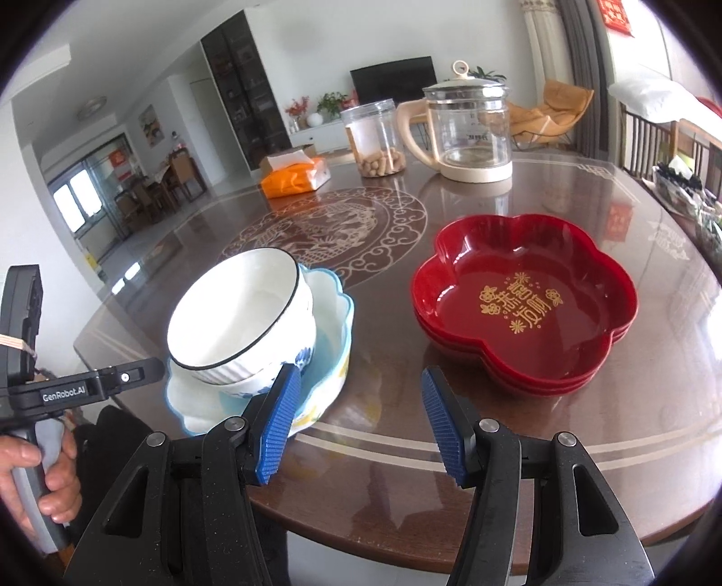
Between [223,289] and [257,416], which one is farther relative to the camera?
[223,289]

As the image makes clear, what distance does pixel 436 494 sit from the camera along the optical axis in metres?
0.135

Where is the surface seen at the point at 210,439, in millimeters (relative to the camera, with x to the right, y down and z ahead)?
(-44, 42, 67)

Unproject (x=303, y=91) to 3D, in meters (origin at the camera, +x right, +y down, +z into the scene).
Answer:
(-0.614, -2.387, 2.520)

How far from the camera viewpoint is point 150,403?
24.4 cm

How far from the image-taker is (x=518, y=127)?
1.327 meters

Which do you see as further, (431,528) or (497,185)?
(497,185)

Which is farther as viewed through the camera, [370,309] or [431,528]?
[370,309]

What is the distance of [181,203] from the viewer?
146.31 inches

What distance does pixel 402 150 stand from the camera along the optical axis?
1.699 ft

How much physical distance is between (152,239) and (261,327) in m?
4.134

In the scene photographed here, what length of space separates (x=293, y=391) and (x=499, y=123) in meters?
0.486

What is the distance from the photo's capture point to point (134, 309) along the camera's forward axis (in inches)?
17.01

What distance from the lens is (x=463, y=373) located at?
19.3cm

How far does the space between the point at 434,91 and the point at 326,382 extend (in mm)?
456

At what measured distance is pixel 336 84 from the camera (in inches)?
93.72

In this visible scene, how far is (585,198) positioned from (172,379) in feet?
1.948
